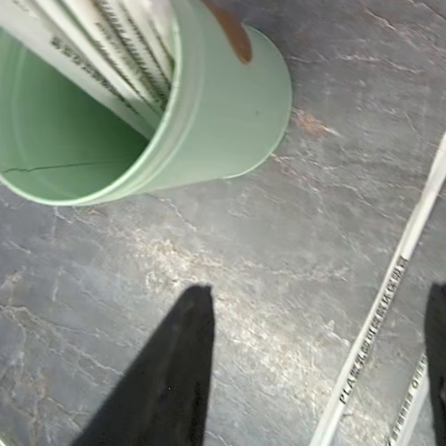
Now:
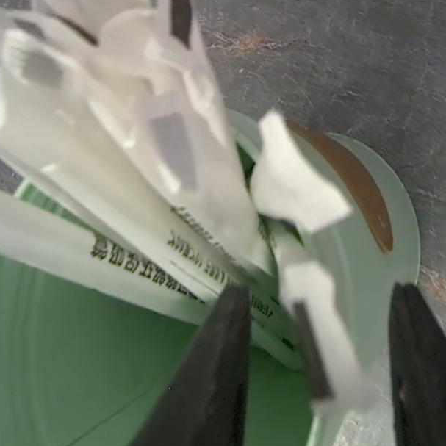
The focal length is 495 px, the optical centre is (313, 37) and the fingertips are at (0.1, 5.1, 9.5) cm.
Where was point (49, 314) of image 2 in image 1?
[26, 84]
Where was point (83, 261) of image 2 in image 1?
[44, 39]
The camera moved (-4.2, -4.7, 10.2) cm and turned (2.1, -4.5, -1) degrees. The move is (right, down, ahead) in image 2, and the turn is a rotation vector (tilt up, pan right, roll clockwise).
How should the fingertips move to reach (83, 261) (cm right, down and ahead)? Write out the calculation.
Match in image 1: (44, 39)
Lens distortion: small
Corrected for the turn = (44, 39) rotated by (-2.1, 4.5, 1) degrees = (92, 53)
Parallax in y = 53 − 261 = -208 px
Pixels from centre = 53 − 37 = 16 px
Depth = (focal length × move down − pixels from centre × move ahead) ÷ parallax = (495 × (-4.7) − 16 × 10.2) ÷ (-208) = (-2326.5 − 163.2) ÷ (-208) = -2489.7 ÷ (-208) = 12.0 cm
Right of the camera ≈ -5.6 cm
Down from the camera ≈ 5.1 cm
From the fingertips = (right, down, depth) − fingertips = (-5.6, 5.1, 12.0) − (0.1, 5.1, 9.5) = (-5.7, 0.0, 2.5) cm
Between the fingers? no
